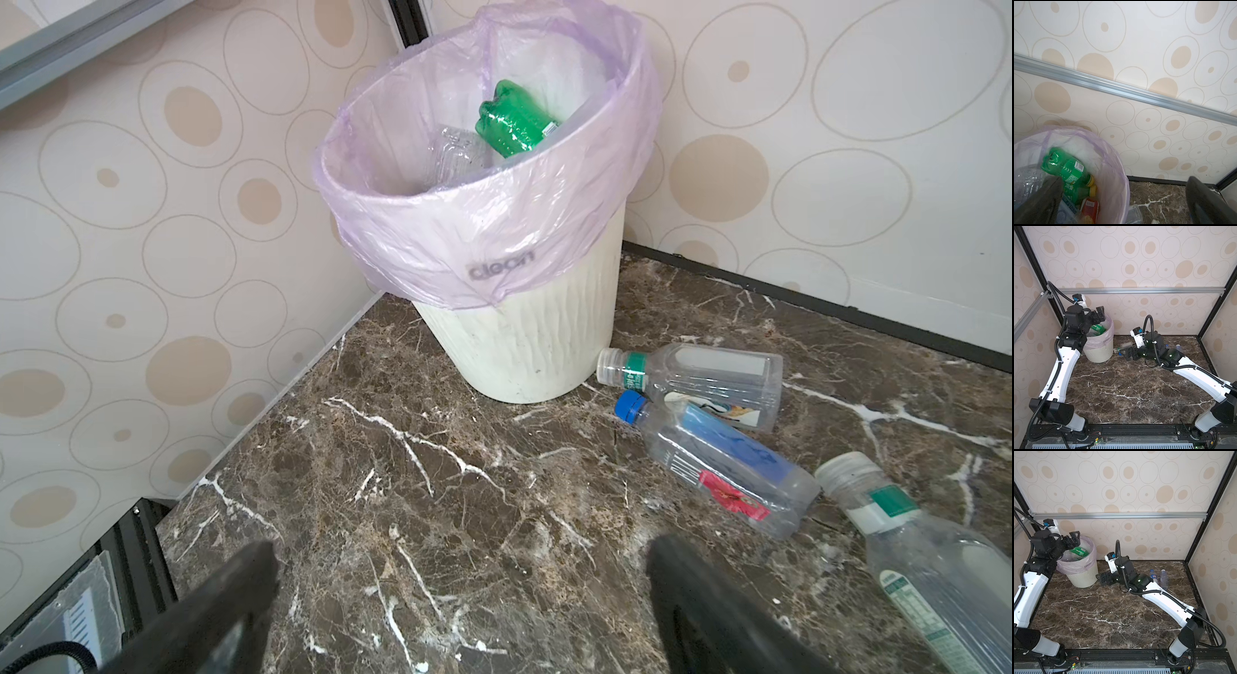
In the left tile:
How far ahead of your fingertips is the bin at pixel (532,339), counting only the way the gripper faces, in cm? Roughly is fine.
26
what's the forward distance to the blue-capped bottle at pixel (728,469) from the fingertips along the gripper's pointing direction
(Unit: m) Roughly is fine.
0.18
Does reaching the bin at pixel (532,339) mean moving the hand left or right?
right
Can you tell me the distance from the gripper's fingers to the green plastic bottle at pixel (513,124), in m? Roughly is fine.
0.40
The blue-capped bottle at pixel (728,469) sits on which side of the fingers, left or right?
right
